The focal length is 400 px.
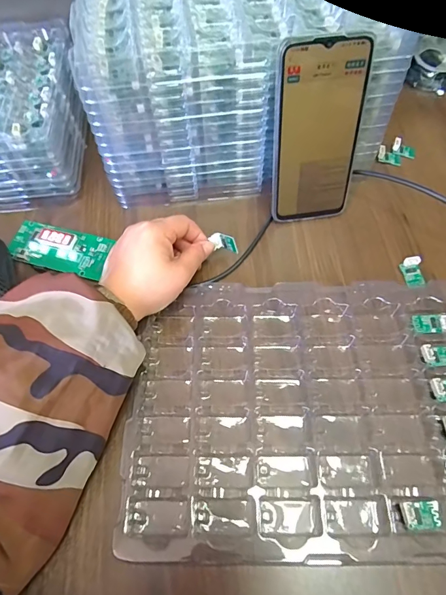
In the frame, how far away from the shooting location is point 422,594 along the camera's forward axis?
26.2 cm

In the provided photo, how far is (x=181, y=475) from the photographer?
29.5cm

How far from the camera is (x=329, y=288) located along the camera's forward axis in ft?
1.215

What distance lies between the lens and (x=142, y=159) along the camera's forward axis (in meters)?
0.393

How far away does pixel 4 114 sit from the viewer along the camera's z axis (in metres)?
0.389

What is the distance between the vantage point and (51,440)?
25.9cm

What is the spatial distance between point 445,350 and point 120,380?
0.876 feet

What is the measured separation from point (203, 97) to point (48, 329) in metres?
0.235

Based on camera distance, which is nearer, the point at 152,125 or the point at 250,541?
the point at 250,541

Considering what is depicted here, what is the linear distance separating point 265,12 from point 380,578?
458 millimetres

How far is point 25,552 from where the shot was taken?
0.248 meters

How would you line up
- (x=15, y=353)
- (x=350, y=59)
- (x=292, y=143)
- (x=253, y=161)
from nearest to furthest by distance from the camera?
1. (x=15, y=353)
2. (x=350, y=59)
3. (x=292, y=143)
4. (x=253, y=161)

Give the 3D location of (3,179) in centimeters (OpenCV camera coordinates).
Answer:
(-21.7, -11.7, 39.2)

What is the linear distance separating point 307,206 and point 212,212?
0.099 meters

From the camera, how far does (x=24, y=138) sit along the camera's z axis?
0.371 meters

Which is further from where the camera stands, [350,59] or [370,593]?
[350,59]

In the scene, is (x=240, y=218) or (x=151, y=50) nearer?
(x=151, y=50)

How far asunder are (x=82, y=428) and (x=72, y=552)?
86 millimetres

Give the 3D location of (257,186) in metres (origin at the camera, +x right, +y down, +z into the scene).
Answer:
(0.038, -0.121, 0.428)

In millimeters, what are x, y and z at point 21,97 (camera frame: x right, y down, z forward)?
(-208, -206, 408)

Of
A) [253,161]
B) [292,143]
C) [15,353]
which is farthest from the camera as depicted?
[253,161]

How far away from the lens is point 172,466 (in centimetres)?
29.9

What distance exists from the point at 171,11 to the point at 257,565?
43.7 centimetres
